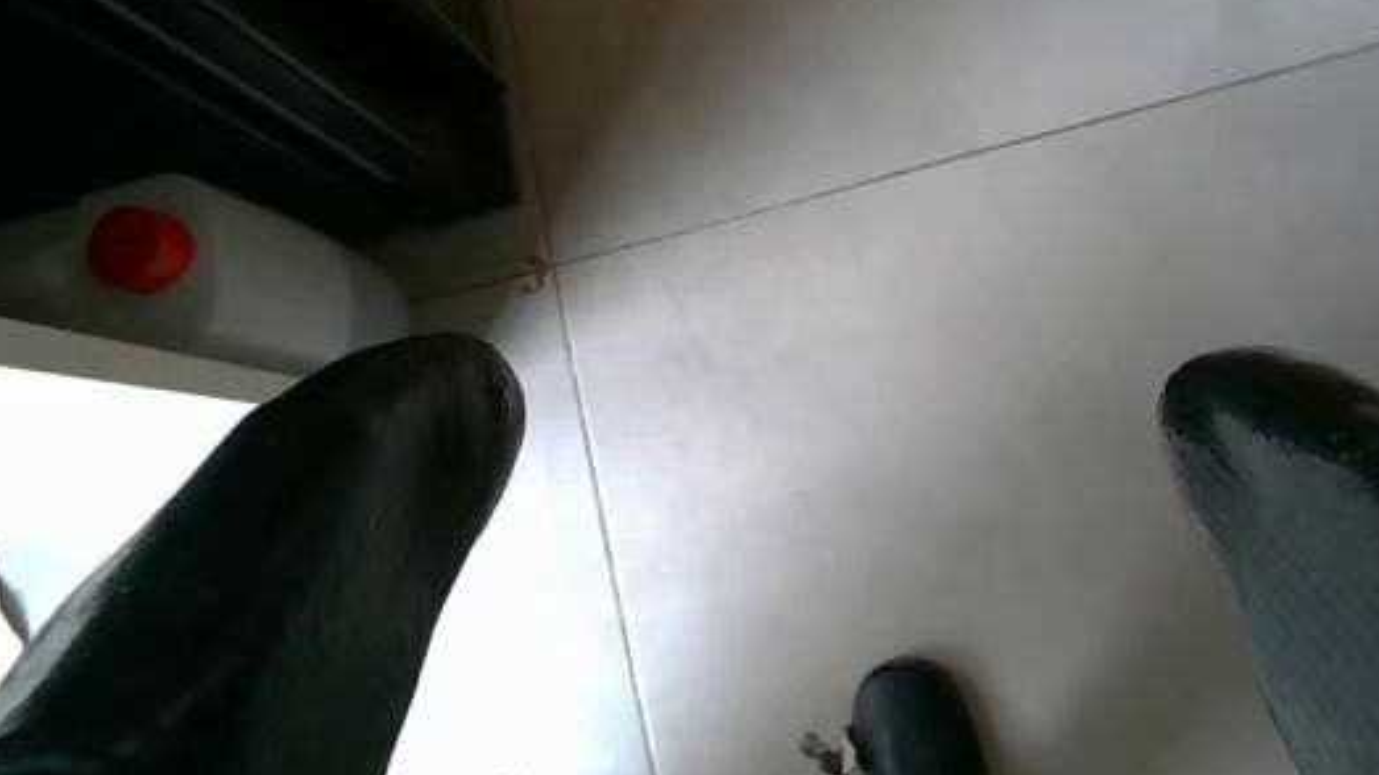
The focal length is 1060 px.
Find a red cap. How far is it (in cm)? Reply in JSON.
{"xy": [154, 264], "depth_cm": 49.5}
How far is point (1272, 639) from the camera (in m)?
0.083
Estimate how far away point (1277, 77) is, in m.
0.682
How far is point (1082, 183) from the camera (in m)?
0.684
